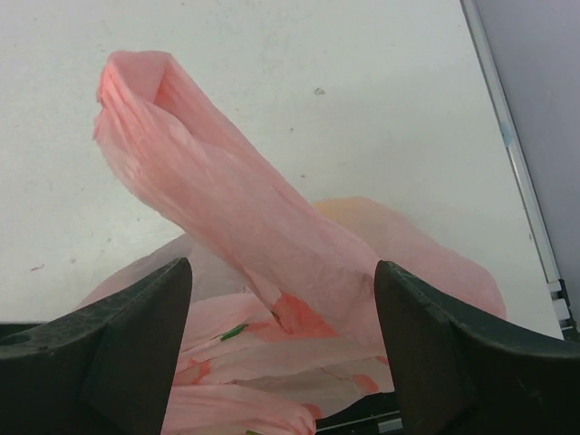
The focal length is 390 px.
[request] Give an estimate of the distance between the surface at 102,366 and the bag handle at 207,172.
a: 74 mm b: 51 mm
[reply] a: 74 mm
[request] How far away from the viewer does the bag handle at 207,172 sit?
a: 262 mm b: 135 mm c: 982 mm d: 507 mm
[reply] b: 135 mm
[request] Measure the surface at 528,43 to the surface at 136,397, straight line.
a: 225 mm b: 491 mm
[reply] b: 491 mm
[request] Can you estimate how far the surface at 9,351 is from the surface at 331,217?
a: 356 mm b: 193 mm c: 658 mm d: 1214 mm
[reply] a: 356 mm
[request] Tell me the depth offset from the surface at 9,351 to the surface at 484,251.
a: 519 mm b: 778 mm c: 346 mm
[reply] c: 346 mm
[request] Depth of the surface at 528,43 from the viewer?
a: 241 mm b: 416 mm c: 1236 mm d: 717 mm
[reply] b: 416 mm
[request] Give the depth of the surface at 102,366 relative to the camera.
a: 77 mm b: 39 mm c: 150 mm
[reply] a: 77 mm
